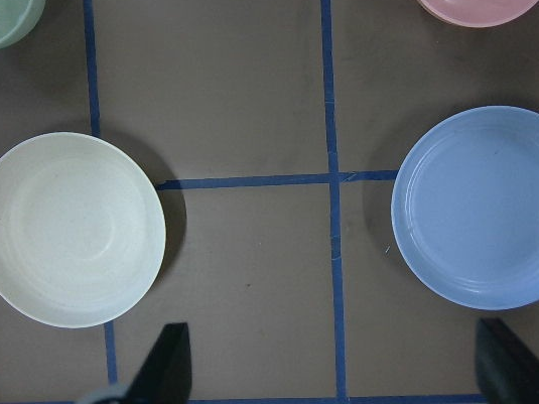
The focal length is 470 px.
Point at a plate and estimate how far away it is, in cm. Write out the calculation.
Location: (496, 196)
Edge pixels: (495, 106), (495, 308)
Span in the image = 308 - 106 = 202 px
Actual span ≈ 20.1 cm
Depth = focal length * actual span / span in the image = 470 * 20.1 / 202 = 46.8 cm
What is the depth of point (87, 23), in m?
0.487
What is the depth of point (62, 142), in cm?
47.4
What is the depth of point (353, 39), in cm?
47.6
